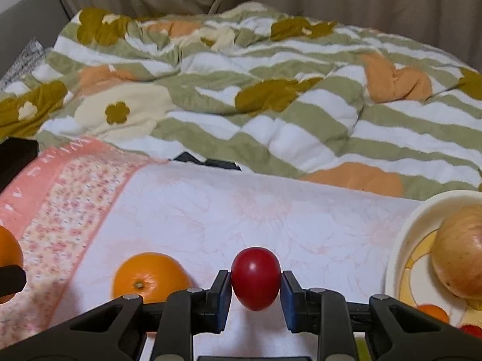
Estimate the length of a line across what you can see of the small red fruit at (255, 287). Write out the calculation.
True size ≈ 3.1 cm
Opposite edges: (254, 247), (257, 310)
Apparent size = √((257 − 254)² + (310 − 247)²) = 63 px
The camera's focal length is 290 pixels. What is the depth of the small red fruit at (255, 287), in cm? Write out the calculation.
Distance from the camera = focal length × true size ÷ apparent size = 290 × 3.1 ÷ 63 = 14.3 cm
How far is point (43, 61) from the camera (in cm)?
80.2
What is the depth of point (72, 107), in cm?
67.8
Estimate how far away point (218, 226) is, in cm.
25.2
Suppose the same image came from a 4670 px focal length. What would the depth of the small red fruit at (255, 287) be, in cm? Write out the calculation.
Distance from the camera = focal length × true size ÷ apparent size = 4670 × 3.1 ÷ 63 = 229.8 cm
